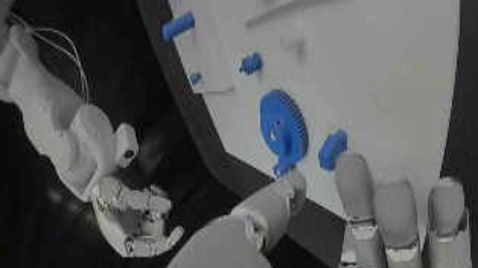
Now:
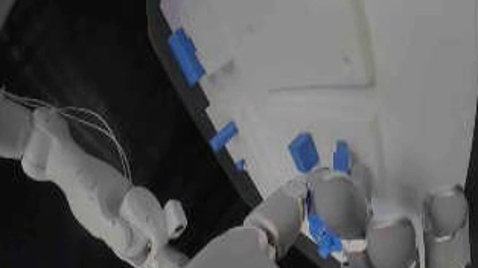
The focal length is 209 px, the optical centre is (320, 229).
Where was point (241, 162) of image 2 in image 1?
[196, 76]
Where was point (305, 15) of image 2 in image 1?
out of view
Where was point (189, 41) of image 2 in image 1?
out of view
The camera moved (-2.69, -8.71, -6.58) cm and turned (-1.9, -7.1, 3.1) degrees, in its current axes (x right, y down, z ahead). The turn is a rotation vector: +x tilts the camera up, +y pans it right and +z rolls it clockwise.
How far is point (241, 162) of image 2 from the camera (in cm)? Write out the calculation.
Same point in image 1: (196, 76)
Lens distortion: too large to triangulate
Depth by eye ~ 31.8 cm
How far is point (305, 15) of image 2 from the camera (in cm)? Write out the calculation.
Same point in image 1: out of view, so can't triangulate
Depth by eye ~ 8.7 cm
